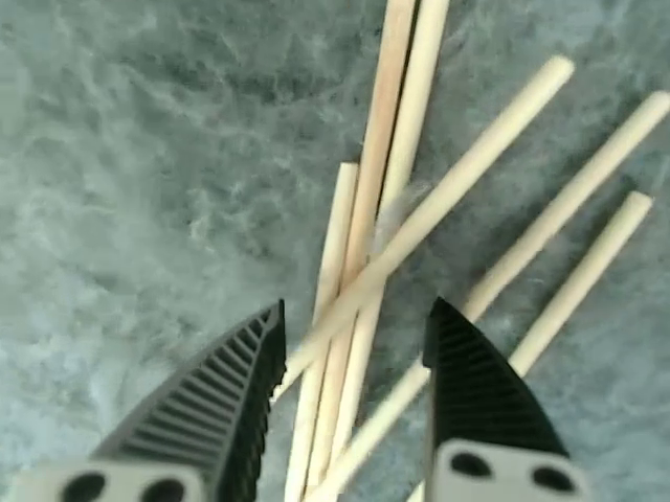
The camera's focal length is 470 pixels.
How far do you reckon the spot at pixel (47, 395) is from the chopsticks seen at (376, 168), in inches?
4.7 in
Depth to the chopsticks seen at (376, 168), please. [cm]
10.9 cm
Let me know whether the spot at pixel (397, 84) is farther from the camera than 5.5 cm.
yes
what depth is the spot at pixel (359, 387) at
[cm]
13.8 cm
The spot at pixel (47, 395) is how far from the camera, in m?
0.145 m
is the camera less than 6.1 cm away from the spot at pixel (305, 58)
no
